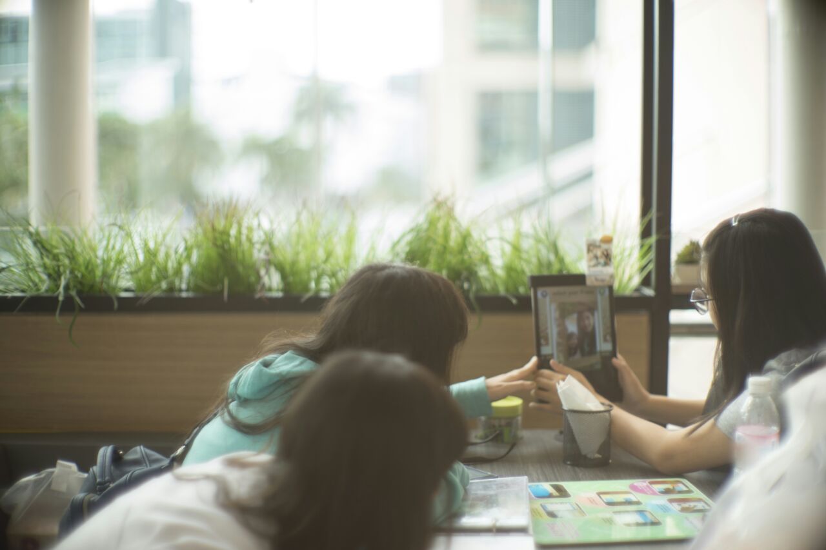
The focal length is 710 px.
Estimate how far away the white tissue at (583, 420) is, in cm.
160.3
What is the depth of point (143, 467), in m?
1.515
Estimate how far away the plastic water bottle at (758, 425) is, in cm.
135.0
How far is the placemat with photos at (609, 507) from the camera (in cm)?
130.3
